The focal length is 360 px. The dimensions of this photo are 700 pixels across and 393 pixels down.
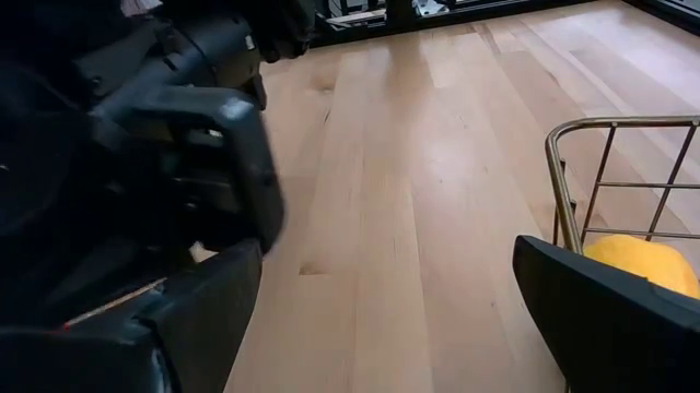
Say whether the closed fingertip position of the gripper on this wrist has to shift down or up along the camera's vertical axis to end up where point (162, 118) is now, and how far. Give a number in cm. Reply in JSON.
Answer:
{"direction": "up", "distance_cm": 4.2}

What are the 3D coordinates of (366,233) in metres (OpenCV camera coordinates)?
(0.014, 0.031, 0.308)

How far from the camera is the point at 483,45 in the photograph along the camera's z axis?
22.75 inches

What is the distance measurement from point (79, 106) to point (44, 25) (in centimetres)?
2.5

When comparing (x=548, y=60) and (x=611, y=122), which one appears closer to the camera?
(x=611, y=122)

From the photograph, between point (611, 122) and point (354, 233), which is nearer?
point (611, 122)

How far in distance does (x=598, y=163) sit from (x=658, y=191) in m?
0.05

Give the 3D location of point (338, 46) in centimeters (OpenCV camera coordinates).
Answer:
(-2.5, -30.1, 70.7)

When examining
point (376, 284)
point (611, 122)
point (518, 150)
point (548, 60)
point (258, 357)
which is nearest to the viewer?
point (611, 122)

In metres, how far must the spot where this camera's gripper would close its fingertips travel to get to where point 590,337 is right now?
0.05

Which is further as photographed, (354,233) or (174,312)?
(354,233)

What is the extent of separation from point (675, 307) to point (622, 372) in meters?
0.02

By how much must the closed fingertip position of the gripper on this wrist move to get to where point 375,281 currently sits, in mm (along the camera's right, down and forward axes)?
(8, 45, 160)

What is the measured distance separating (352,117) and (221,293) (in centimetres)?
41.3

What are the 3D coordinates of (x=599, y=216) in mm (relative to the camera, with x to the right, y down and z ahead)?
(195, 15, 276)

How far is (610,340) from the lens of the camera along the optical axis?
0.07 meters

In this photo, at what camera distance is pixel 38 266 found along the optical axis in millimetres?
87

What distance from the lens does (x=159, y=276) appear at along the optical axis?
11.6 centimetres

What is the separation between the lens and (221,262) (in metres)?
0.09

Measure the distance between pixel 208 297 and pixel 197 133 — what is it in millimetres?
53

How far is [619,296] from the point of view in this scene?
0.228 ft

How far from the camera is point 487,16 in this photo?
678mm

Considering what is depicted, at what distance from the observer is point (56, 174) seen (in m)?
0.09

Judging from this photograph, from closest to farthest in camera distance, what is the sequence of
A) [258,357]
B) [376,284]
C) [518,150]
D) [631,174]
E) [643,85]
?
[258,357] < [376,284] < [631,174] < [518,150] < [643,85]

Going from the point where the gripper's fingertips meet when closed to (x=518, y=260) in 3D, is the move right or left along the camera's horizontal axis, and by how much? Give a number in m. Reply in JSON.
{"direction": "right", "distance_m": 0.034}

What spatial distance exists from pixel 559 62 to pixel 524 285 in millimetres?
505

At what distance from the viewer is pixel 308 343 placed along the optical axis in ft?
0.79
